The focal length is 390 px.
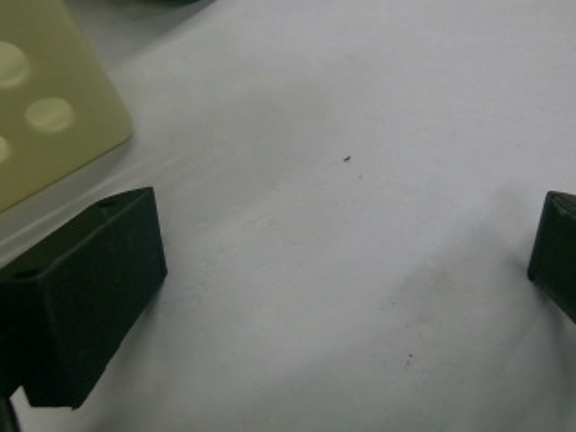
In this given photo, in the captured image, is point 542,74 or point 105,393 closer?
point 105,393

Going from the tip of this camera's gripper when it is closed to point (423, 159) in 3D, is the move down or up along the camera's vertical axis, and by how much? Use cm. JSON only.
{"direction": "up", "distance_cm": 1.8}

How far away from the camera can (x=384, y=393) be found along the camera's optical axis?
0.084 meters

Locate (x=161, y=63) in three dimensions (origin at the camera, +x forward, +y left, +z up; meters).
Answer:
(0.127, 0.040, 0.048)

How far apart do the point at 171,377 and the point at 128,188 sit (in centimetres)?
5.1

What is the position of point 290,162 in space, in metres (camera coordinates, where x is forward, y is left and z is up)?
(0.110, -0.001, 0.015)

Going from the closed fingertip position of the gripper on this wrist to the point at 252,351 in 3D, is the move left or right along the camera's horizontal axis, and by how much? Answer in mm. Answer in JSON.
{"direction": "left", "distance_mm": 28}

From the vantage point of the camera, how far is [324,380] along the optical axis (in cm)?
8.6

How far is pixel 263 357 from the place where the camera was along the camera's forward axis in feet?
0.292

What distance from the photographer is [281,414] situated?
0.276 feet

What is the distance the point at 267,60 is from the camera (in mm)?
126

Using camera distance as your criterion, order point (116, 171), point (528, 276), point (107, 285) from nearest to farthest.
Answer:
point (107, 285) → point (528, 276) → point (116, 171)

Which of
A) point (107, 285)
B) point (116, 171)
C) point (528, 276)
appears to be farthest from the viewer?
point (116, 171)

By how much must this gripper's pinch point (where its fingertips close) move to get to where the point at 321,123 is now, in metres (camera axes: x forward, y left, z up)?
(0.004, 0.010, 0.029)

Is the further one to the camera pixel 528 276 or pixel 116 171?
pixel 116 171

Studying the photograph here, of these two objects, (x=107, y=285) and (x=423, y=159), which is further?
(x=423, y=159)

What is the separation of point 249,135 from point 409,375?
2.98 inches

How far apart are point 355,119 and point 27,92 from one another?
0.079 metres

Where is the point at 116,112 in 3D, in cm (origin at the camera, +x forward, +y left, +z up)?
(10.5, 4.4, 2.7)

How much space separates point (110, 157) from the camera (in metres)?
0.114

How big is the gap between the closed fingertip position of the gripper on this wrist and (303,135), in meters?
0.030

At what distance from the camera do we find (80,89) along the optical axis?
92 mm

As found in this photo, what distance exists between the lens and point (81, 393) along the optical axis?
0.209 ft

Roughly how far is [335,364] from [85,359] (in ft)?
0.162

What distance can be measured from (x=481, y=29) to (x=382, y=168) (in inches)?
2.65

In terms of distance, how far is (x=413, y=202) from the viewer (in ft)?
0.335

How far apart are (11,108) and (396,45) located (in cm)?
10.7
